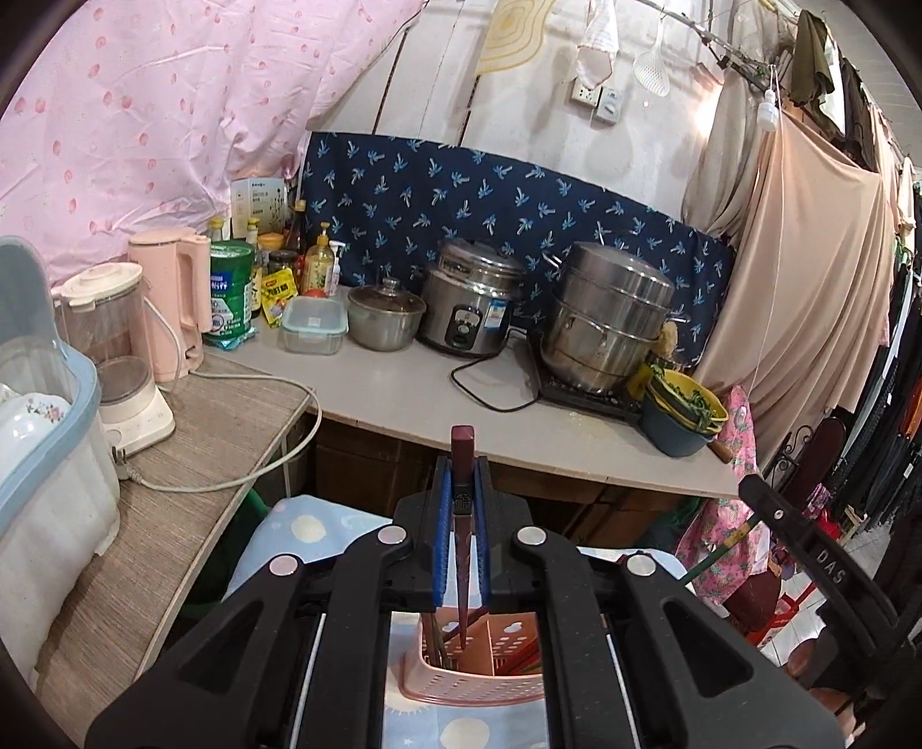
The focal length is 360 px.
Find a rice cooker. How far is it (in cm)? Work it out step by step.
Pixel: (472, 290)
Endpoints: (423, 286), (513, 309)
Span in pixels = sqrt((513 - 423)**2 + (309 - 286)**2) = 93 px
Physical span ~ 22.5 cm
Distance from the camera = focal length * physical span / span in pixels = 360 * 22.5 / 93 = 87.1 cm
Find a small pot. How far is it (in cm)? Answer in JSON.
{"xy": [385, 316], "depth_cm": 75.4}
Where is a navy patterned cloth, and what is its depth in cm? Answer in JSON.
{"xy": [389, 196], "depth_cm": 96.4}
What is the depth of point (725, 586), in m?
0.727
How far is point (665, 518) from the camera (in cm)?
90.9
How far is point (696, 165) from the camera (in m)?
0.916
